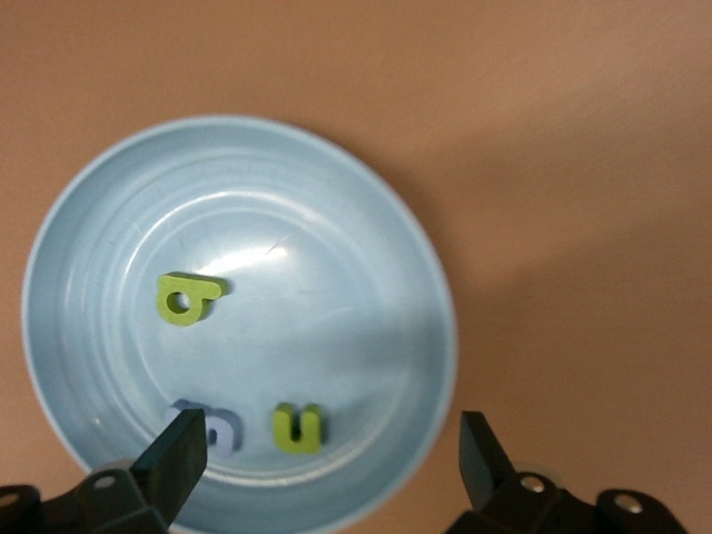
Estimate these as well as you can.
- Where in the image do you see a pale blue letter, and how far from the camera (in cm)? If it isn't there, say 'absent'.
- 217,423, 22 cm
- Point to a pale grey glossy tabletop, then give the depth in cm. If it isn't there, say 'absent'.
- absent
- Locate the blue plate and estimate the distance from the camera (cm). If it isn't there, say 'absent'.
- 368,221, 19 cm
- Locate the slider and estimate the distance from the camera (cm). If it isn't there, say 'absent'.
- absent
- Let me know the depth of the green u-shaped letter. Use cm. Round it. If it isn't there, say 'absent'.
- 22 cm
